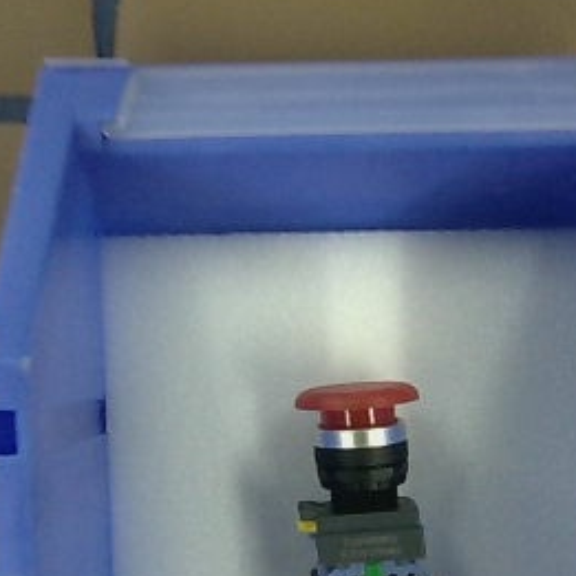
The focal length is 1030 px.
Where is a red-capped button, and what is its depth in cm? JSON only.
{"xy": [363, 404], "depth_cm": 30.6}
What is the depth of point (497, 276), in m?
0.341
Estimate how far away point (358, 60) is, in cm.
36.7
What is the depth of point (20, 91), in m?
0.363
